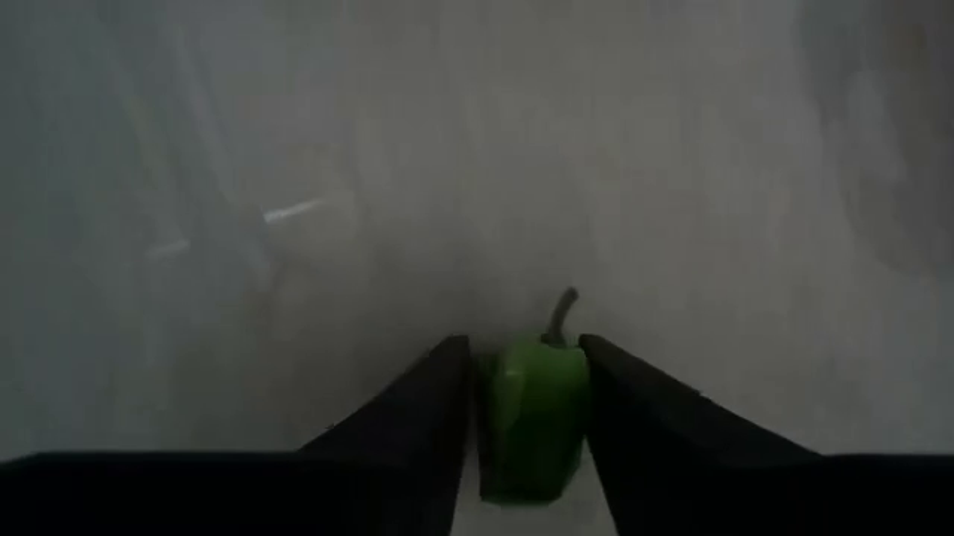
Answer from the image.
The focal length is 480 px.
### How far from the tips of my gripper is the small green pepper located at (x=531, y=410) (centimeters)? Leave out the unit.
2.0

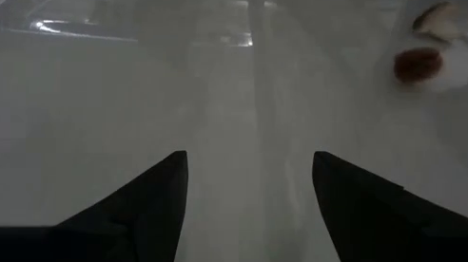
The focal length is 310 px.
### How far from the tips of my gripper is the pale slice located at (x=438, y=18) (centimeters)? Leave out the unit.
22.8

